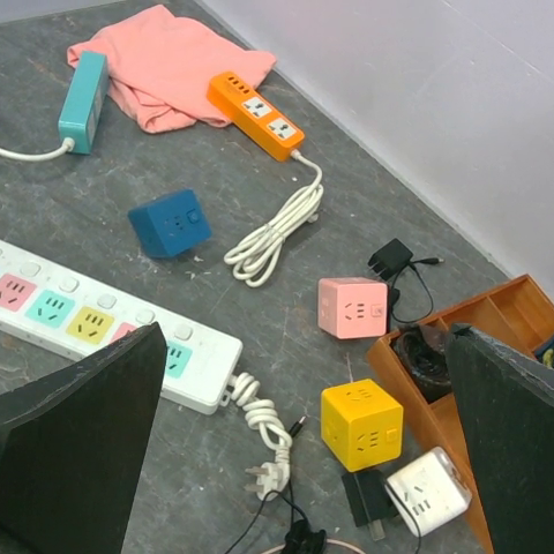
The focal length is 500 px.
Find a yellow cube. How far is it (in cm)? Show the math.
Location: (361, 412)
Opposite edges: (352, 382), (373, 465)
Size in the image = √((373 − 352)² + (465 − 382)²) = 86 px
Real size ≈ 8.0 cm
Distance from the camera = focal length × real size / size in the image = 500 × 8.0 / 86 = 46.5 cm
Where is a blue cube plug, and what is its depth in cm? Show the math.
Location: (171, 227)
Opposite edges: (139, 239), (202, 210)
Size in the image = √((202 − 139)² + (239 − 210)²) = 69 px
Real size ≈ 7.8 cm
Distance from the camera = focal length × real size / size in the image = 500 × 7.8 / 69 = 56.5 cm
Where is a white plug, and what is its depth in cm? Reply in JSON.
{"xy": [429, 495], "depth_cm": 44.7}
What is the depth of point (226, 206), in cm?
65.6
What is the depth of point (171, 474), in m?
0.458
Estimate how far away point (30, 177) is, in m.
0.597
